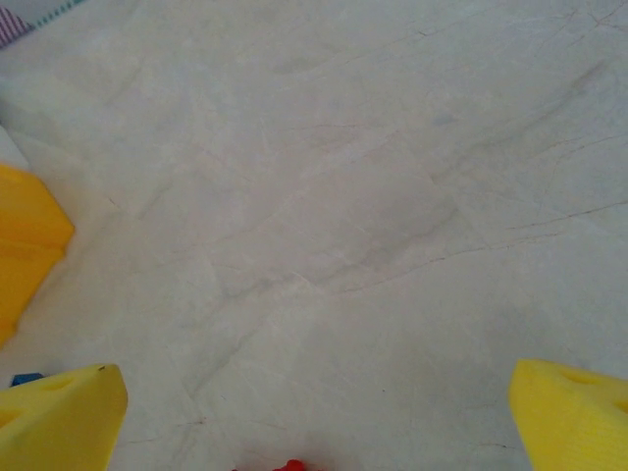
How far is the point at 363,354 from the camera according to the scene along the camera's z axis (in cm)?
20.8

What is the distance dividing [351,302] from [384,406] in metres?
0.056

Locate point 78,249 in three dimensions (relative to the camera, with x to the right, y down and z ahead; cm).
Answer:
(-20.5, 1.1, 33.9)

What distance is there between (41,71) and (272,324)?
1.421 ft

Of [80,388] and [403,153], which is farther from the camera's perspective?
[403,153]

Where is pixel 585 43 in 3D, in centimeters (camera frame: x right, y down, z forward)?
(13.7, -9.6, 19.0)

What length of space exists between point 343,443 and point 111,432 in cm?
14.6

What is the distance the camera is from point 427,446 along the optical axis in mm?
184

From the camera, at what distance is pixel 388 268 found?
0.694 ft

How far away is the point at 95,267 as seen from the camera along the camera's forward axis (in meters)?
0.322

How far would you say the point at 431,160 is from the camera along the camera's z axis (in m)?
0.213

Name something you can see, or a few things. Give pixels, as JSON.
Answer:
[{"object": "red lego", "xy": [291, 465]}]

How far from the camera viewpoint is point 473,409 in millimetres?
179

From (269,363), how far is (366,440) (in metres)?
0.070

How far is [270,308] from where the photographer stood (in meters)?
0.240

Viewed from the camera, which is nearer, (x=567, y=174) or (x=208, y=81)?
(x=567, y=174)

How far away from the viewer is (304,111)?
26.0 cm

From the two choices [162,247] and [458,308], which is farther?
[162,247]
